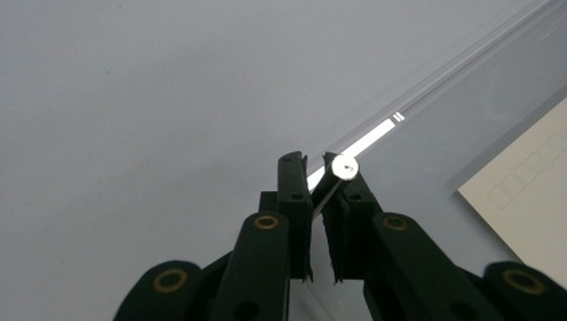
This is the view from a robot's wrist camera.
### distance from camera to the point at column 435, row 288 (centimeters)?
approximately 5.2 cm

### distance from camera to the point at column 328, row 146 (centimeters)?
approximately 14.5 cm

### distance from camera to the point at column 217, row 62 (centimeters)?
approximately 16.0 cm

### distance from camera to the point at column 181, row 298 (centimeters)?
approximately 5.3 cm

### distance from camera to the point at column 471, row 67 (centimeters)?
approximately 17.3 cm

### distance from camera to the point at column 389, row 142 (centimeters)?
approximately 14.9 cm

